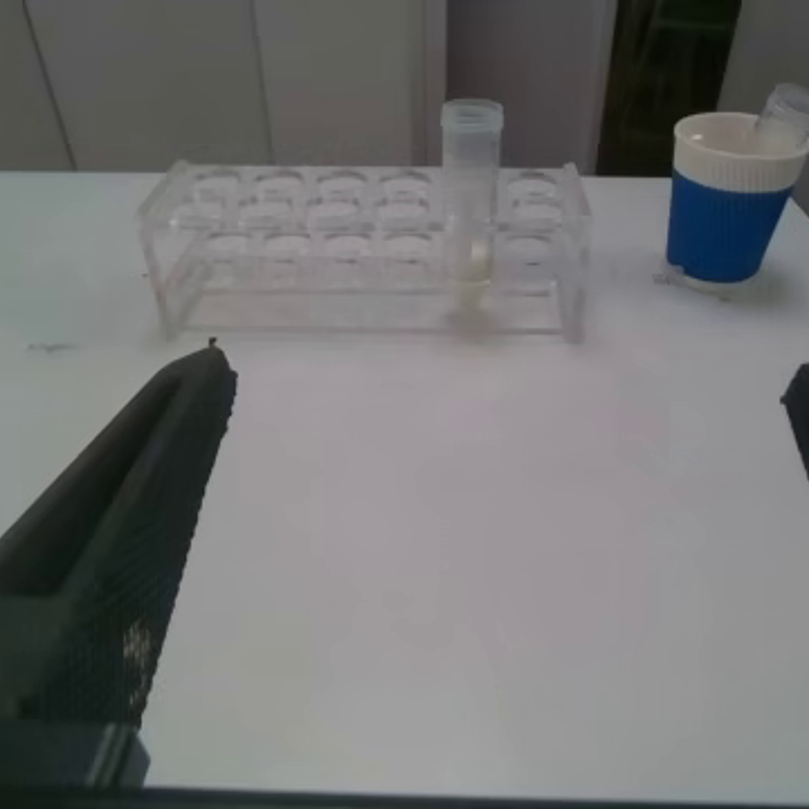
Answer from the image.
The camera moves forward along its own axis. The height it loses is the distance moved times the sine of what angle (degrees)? 39°
